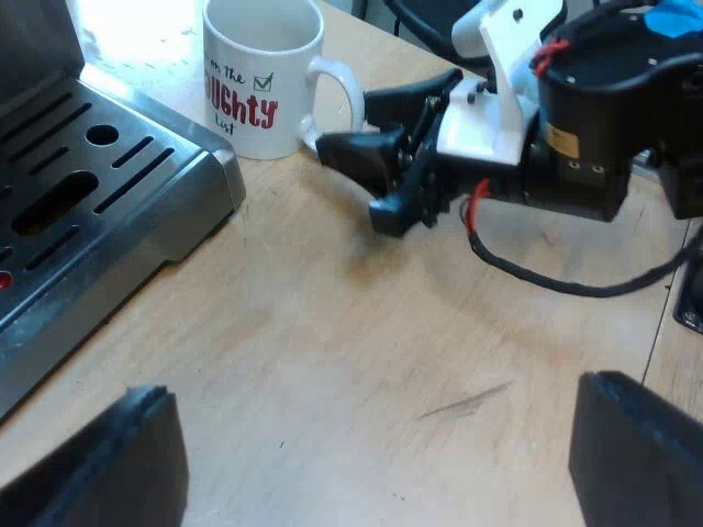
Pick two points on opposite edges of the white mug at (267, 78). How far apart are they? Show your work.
Real span ~ 10.0 cm
Endpoints: (206, 80), (354, 76)
Apparent span = sqrt((354 - 206)**2 + (80 - 76)**2) = 148 px
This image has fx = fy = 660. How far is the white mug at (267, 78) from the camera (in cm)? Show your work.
Distance from the camera = focal length * real span / apparent span = 660 * 10.0 / 148 = 44.6 cm
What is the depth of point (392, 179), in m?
0.411
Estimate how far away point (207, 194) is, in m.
0.411
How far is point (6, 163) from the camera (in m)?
0.381
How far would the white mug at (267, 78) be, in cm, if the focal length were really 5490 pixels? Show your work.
Distance from the camera = focal length * real span / apparent span = 5490 * 10.0 / 148 = 370.9 cm
